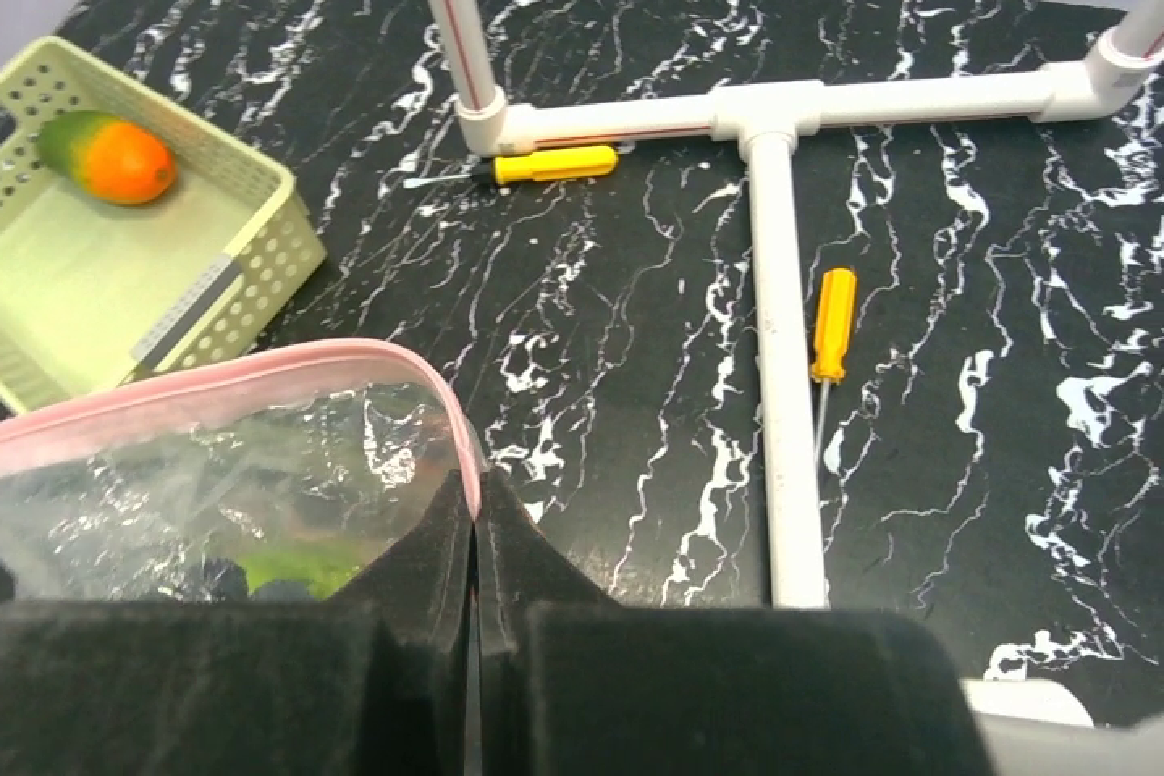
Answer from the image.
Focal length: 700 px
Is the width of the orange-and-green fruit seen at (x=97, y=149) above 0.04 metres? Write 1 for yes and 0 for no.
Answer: 1
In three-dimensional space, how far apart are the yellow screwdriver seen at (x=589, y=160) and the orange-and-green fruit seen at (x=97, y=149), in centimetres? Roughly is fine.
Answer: Close to 36 centimetres.
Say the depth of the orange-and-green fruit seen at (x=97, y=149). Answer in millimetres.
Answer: I'd estimate 507 millimetres.
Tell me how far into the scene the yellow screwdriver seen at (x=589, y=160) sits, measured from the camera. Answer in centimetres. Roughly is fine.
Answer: 47 centimetres.
